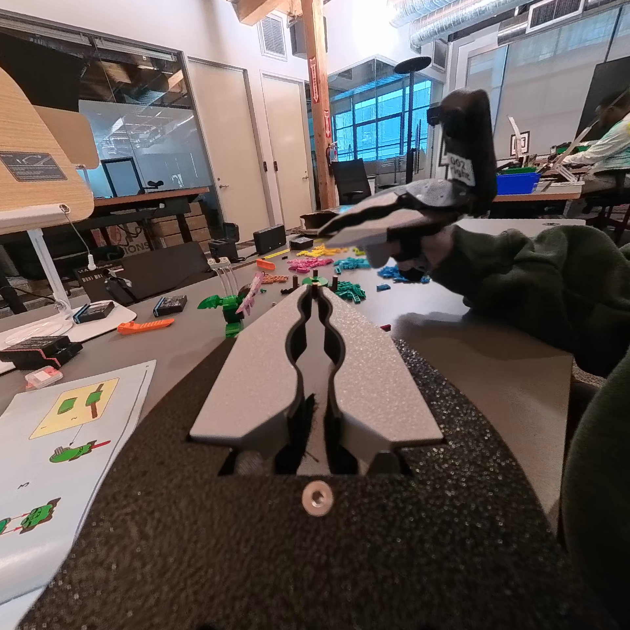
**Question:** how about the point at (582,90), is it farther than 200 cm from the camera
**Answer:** Yes.

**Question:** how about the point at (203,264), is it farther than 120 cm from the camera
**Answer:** No.

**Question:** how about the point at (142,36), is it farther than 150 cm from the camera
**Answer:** Yes.

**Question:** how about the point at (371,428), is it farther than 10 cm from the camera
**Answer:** No.

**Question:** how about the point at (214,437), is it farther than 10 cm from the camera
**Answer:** No.

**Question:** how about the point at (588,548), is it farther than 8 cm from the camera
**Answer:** Yes.

